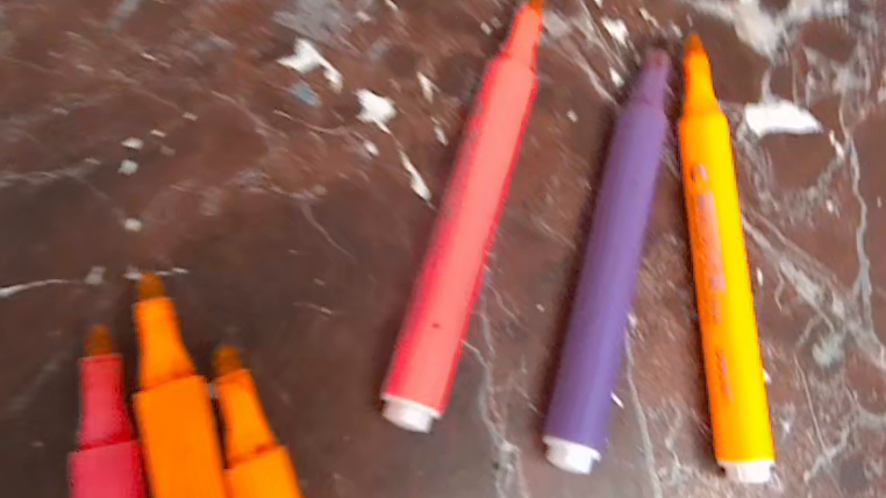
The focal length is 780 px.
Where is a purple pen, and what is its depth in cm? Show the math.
Pixel: (588, 372)
Edge pixels: (567, 469), (658, 50)
Span in the image = sqrt((658 - 567)**2 + (469 - 50)**2) = 429 px
True span ~ 11.8 cm
Distance from the camera = focal length * true span / span in the image = 780 * 11.8 / 429 = 21.5 cm
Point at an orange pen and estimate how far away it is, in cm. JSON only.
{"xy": [263, 478], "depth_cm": 18.5}
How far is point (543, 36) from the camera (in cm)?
24.6
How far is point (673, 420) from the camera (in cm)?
22.4
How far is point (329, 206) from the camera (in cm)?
21.7
